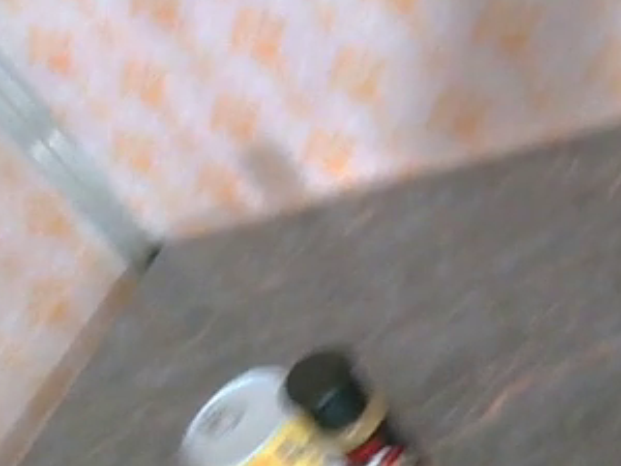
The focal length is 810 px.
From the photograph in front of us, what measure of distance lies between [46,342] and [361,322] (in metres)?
0.400

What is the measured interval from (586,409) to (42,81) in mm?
651

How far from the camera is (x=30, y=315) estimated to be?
0.856m

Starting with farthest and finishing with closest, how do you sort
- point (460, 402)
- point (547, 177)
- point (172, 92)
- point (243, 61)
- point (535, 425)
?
point (172, 92) → point (243, 61) → point (547, 177) → point (460, 402) → point (535, 425)

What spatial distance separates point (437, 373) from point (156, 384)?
28.2 cm

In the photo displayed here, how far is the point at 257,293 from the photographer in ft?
2.378

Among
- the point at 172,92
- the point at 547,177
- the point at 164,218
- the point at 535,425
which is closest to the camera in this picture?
the point at 535,425

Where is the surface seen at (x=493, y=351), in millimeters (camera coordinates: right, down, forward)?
(117, 75, 503)

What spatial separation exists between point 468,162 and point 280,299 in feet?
0.656

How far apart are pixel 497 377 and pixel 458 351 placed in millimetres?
44

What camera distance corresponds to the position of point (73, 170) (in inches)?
35.70

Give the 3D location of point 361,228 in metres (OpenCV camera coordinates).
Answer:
(0.046, -0.003, 0.713)

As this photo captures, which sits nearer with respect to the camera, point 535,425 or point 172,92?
point 535,425

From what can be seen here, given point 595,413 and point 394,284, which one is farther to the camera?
point 394,284

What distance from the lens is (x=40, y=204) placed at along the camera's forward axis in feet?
2.934

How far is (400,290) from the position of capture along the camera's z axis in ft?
1.991

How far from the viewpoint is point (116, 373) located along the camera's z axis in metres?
0.750

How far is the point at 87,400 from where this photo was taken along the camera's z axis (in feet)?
2.432

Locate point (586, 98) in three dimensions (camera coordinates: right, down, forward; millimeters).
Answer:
(224, -110, 638)

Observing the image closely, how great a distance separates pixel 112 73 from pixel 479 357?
487 millimetres

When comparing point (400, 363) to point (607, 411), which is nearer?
point (607, 411)

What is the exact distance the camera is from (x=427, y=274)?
0.605 metres

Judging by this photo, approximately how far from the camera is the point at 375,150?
756 millimetres
